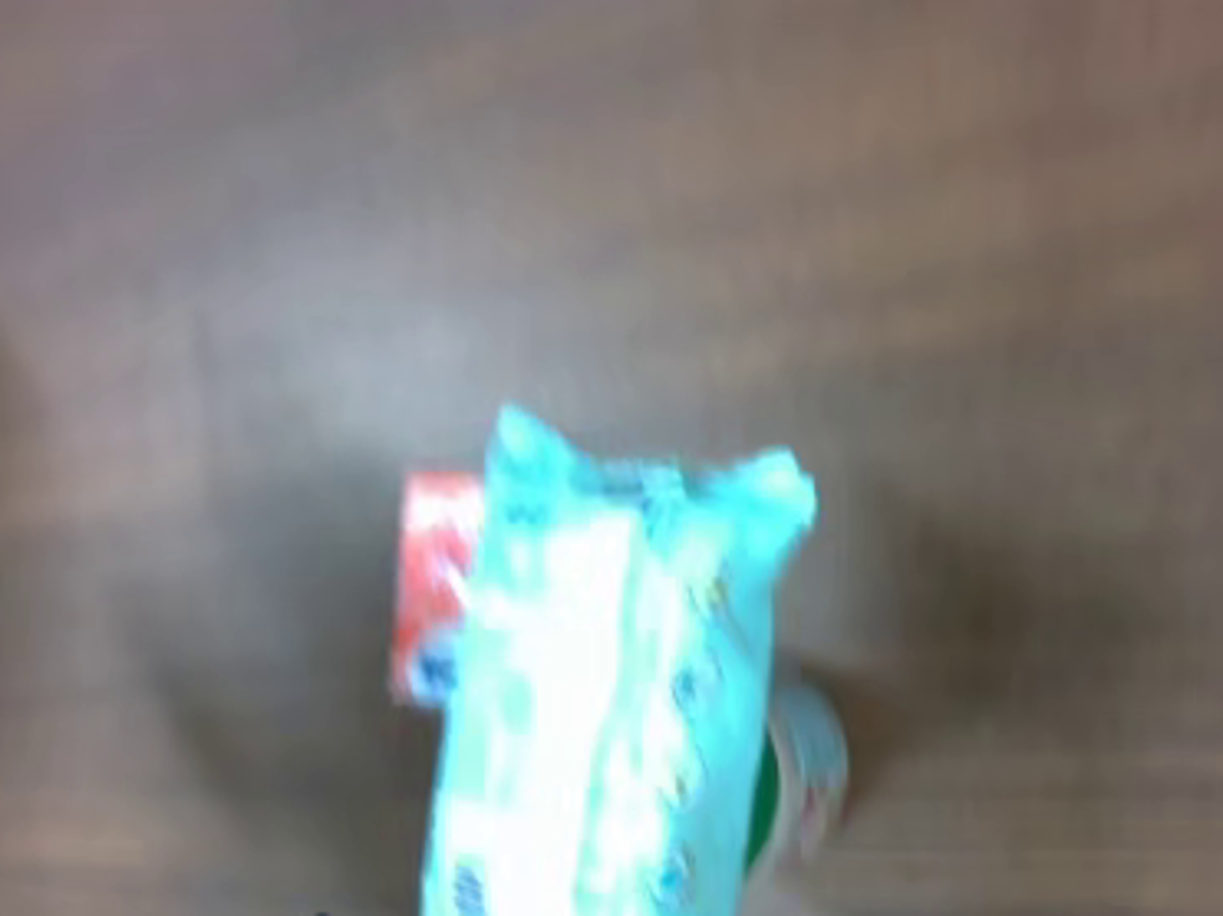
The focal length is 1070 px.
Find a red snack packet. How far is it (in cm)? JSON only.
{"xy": [443, 495], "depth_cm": 34.1}
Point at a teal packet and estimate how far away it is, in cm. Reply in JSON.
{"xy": [634, 551], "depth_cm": 21.1}
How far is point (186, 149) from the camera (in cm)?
45.0
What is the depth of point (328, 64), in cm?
41.7
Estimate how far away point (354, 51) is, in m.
0.411
